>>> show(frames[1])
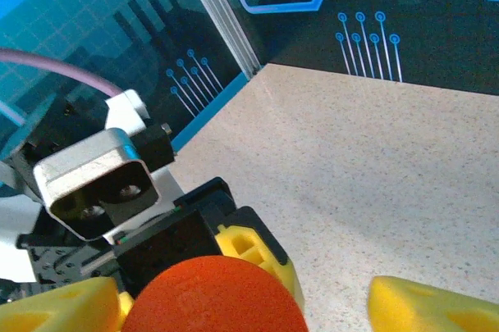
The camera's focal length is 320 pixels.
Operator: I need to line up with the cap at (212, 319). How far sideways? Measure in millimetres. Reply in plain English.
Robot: The side offset from the fingertips to the cap at (212, 319) works out to 7 millimetres to the left.
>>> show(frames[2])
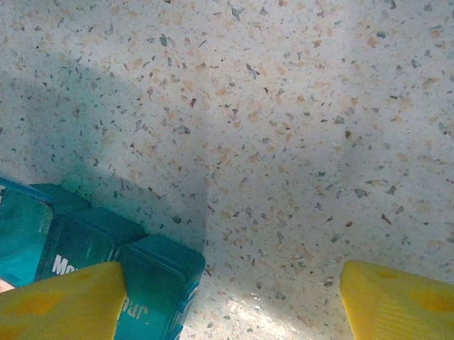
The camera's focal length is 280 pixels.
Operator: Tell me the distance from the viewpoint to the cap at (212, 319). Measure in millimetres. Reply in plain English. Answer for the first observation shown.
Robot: The camera depth at the cap at (212, 319) is 80 millimetres.
